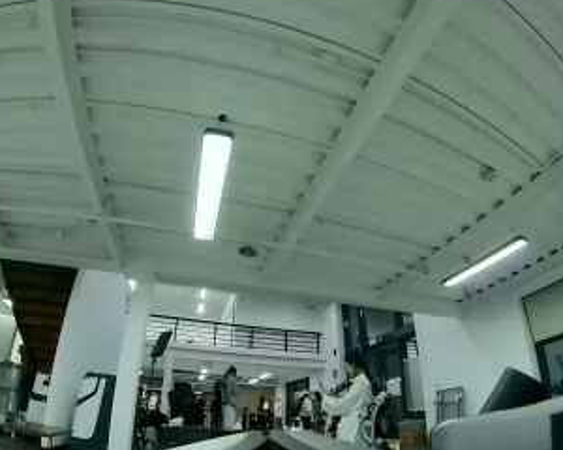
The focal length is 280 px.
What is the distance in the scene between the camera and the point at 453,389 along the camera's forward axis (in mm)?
4256

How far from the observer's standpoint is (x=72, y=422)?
2.300m

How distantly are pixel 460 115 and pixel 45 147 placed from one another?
128.48 inches

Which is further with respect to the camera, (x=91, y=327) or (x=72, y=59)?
(x=91, y=327)

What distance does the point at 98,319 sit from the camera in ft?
11.175

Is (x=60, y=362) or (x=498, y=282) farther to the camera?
(x=498, y=282)

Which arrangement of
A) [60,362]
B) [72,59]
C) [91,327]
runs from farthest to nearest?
[91,327] → [60,362] → [72,59]

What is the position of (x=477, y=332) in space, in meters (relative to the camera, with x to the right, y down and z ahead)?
(3.524, 1.722, 4.267)

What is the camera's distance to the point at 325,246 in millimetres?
3358

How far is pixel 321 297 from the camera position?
3.958 metres

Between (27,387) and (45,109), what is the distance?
3.691 m

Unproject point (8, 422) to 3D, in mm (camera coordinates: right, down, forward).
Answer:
(-2130, 1392, 1259)

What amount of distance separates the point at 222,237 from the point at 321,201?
1.249 metres

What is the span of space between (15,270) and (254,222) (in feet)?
11.922

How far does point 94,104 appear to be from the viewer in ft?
5.937

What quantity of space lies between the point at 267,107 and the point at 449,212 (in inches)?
83.58

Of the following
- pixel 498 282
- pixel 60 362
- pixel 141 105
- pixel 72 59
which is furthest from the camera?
pixel 498 282

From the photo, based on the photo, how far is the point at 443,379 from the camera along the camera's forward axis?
453.6cm

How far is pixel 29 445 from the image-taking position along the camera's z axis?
1854 millimetres

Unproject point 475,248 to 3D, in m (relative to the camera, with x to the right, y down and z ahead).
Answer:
(2.478, 0.193, 3.304)

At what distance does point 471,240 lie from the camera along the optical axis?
10.443 feet

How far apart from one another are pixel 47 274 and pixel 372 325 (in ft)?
23.436

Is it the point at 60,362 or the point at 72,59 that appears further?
the point at 60,362
